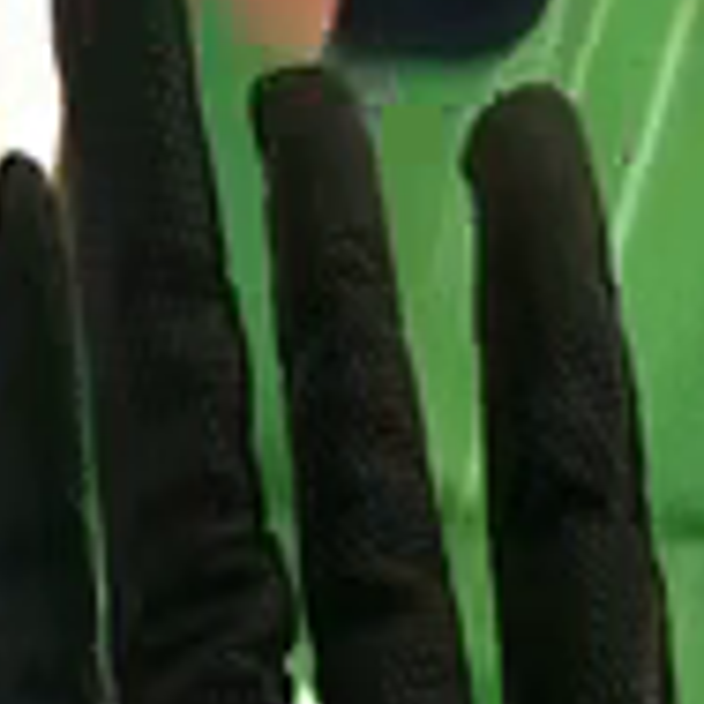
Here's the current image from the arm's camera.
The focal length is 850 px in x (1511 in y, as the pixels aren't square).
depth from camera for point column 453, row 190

137 centimeters

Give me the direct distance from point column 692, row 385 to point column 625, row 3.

36 centimeters

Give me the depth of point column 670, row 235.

135 centimeters

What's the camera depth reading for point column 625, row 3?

132 centimeters

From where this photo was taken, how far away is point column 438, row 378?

140 centimeters

